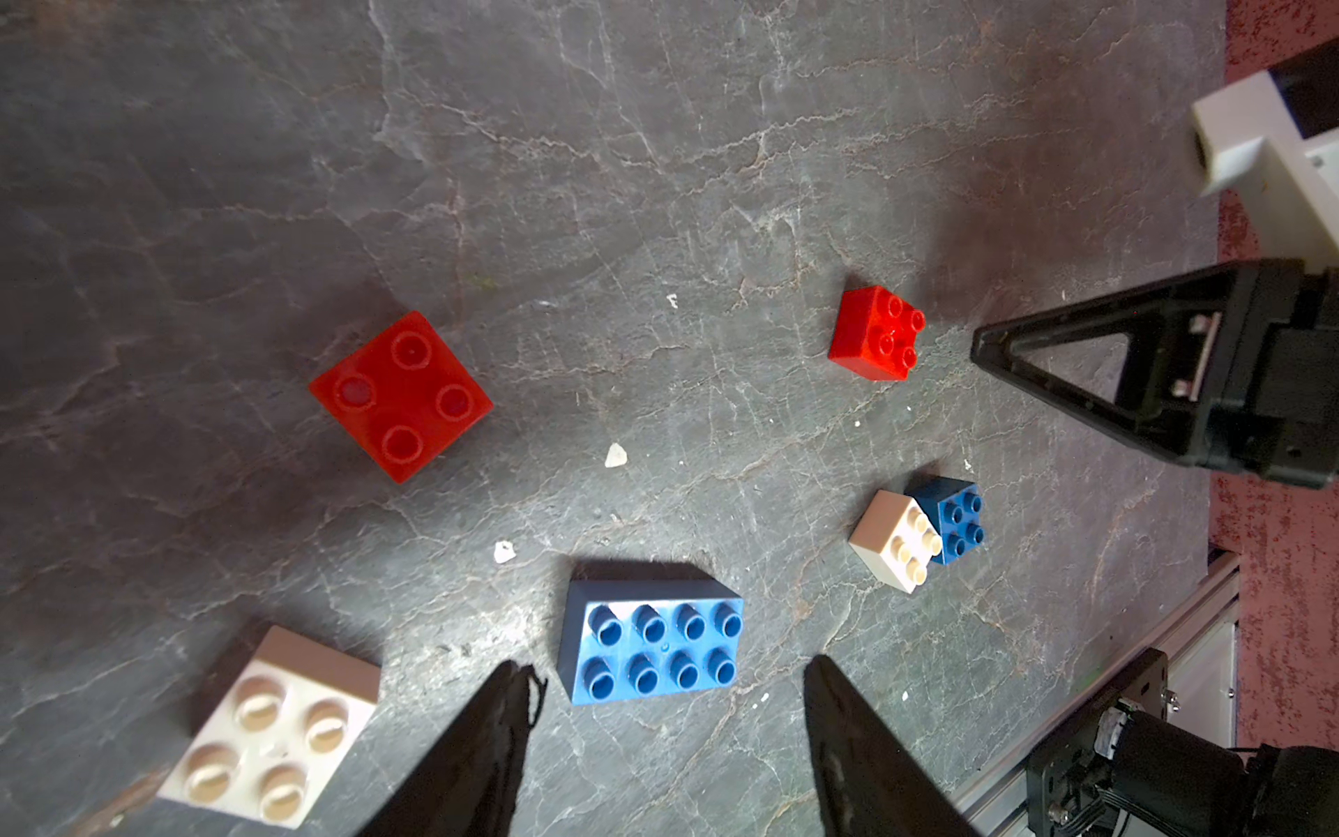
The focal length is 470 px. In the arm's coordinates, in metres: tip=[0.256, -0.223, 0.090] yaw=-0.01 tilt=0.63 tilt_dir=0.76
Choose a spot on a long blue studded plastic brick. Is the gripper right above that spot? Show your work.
Long blue studded plastic brick: pixel (648, 635)
Going straight down, the gripper lands at: (560, 561)
Error right in the picture ~ 0.024 m
Error up in the picture ~ -0.022 m
Picture right, in the arm's axes = (cos(yaw), sin(yaw)) = (cos(-0.01), sin(-0.01)) = (1.000, -0.010)
Picture up, in the arm's axes = (-sin(yaw), cos(yaw)) = (0.010, 1.000)
Move = error right * picture right + error up * picture up = 0.024 * (1.000, -0.010) + (-0.022) * (0.010, 1.000) = (0.024, -0.022) m
New position = tip + move = (0.256, -0.223) + (0.024, -0.022) = (0.280, -0.245) m
Length of the move = sqrt(0.024**2 + (-0.022)**2) = 0.033 m
Lined up (within 0.02 m)? 0.033 >= 0.02, so no
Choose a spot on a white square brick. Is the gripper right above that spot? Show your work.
White square brick: pixel (267, 751)
Going straight down, the gripper lands at: (560, 561)
Error right in the picture ~ -0.078 m
Error up in the picture ~ -0.026 m
Picture right, in the arm's axes = (cos(yaw), sin(yaw)) = (cos(-0.01), sin(-0.01)) = (1.000, -0.010)
Picture up, in the arm's axes = (-sin(yaw), cos(yaw)) = (0.010, 1.000)
Move = error right * picture right + error up * picture up = -0.078 * (1.000, -0.010) + (-0.026) * (0.010, 1.000) = (-0.078, -0.025) m
New position = tip + move = (0.256, -0.223) + (-0.078, -0.025) = (0.178, -0.248) m
Length of the move = sqrt((-0.078)**2 + (-0.025)**2) = 0.082 m
Lined up (within 0.02 m)? 0.082 >= 0.02, so no
